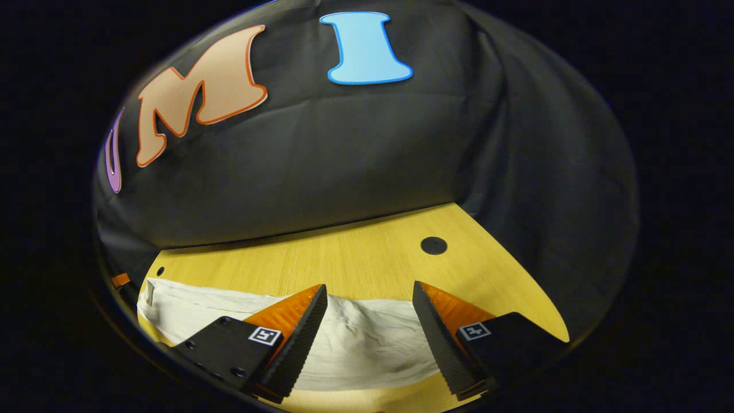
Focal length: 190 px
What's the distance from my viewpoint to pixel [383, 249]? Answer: 36.4 cm
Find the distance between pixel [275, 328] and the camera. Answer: 7.2 cm
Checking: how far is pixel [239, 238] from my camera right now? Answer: 36.0 cm
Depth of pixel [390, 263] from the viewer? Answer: 33.1 cm
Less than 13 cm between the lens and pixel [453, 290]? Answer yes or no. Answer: no
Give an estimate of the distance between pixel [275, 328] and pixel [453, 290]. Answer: 27.2 cm
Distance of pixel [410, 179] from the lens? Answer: 36.1 cm
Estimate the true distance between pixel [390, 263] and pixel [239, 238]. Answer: 35.3 cm
